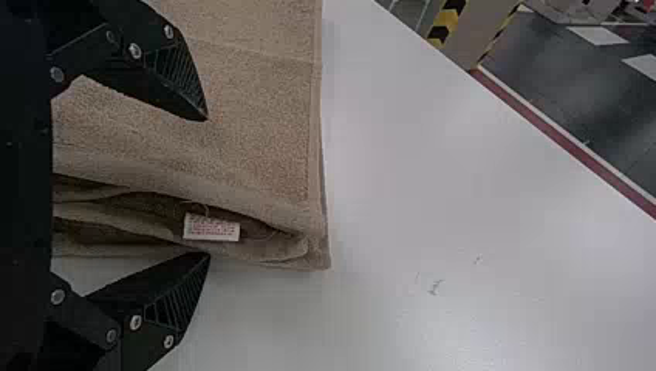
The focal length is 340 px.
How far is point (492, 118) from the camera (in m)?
0.422
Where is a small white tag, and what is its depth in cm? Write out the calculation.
Location: (211, 228)
Edges: (185, 225), (238, 234)
Size in pixels = sqrt((238 - 185)**2 + (234 - 225)**2) = 54 px
Physical size ~ 2.9 cm
Depth = focal length * physical size / size in pixels = 340 * 2.9 / 54 = 18.3 cm
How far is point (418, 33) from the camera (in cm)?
223.3
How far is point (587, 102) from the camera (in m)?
3.213
